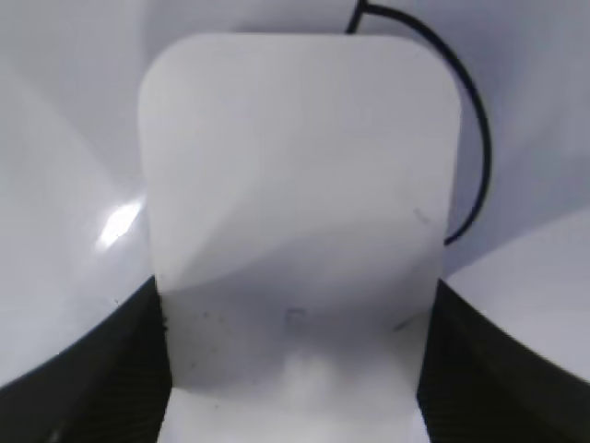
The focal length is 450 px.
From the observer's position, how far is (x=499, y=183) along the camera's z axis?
123mm

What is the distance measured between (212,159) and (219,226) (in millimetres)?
15

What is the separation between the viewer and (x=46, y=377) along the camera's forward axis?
72 millimetres

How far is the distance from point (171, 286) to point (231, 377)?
29mm

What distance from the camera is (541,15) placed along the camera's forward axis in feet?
0.340

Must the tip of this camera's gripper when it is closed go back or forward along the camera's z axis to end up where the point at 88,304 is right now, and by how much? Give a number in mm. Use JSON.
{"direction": "forward", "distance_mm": 30}

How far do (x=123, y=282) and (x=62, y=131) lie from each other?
51 mm

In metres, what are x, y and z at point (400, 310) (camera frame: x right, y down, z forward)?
(0.024, 0.024, 0.104)

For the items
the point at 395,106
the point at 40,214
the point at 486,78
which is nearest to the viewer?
the point at 395,106

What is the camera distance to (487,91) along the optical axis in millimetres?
112

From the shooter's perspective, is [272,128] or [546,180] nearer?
[272,128]

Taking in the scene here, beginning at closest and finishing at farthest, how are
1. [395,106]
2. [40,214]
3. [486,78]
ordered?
[395,106] → [486,78] → [40,214]

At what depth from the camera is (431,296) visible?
3.94 inches

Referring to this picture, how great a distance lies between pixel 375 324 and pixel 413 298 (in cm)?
1.1

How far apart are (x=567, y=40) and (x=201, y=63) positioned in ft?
0.274

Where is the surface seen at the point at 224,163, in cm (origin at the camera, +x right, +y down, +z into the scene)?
(-1.5, -0.9, 9.5)

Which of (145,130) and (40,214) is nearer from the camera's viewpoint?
(145,130)

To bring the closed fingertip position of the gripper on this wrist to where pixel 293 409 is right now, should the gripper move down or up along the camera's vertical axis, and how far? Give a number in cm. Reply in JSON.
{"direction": "down", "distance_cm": 2.6}

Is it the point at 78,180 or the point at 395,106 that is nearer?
the point at 395,106

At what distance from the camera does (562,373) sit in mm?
74

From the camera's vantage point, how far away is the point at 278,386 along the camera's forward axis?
11.3 centimetres

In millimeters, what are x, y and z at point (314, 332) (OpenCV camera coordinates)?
(4, 30, 107)

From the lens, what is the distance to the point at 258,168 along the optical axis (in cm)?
9.5

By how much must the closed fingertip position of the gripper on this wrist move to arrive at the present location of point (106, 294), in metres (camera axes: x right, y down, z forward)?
(-0.061, 0.004, 0.028)

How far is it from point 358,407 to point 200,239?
2.32 inches

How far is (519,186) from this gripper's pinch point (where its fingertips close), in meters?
0.068

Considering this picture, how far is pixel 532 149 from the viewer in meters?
0.118
